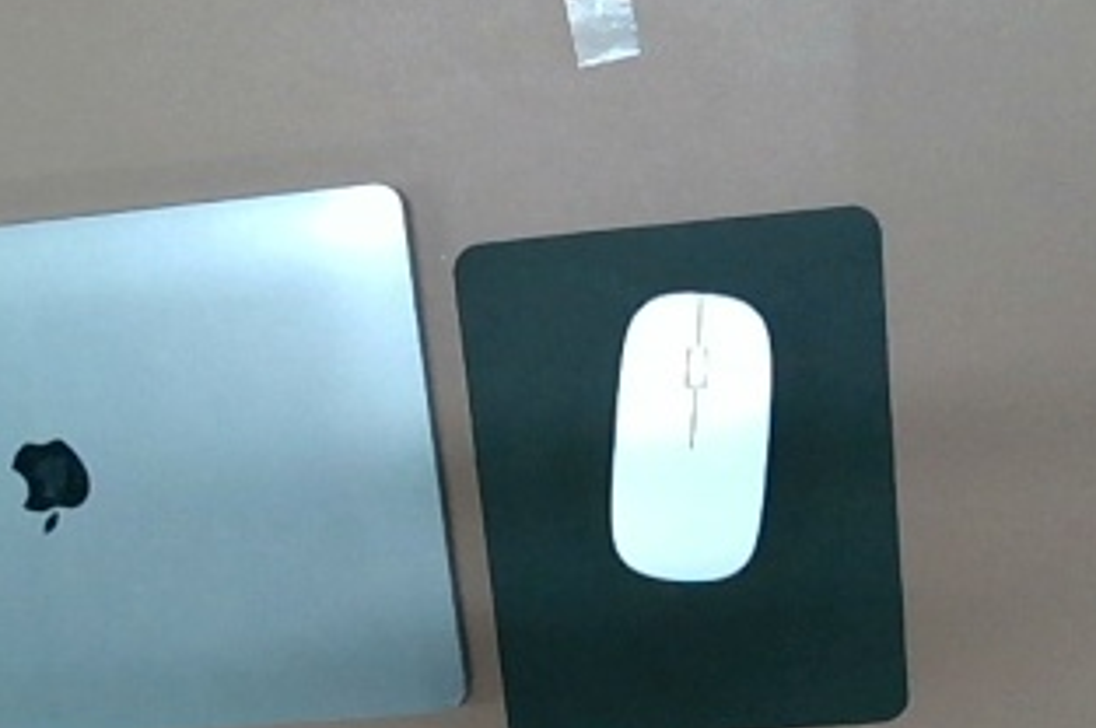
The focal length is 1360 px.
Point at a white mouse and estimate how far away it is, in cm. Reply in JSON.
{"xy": [698, 348], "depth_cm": 51.9}
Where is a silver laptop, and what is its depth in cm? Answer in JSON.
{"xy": [82, 477], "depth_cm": 54.4}
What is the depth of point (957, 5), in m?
0.498
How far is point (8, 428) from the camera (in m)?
0.541
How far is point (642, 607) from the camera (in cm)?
55.2
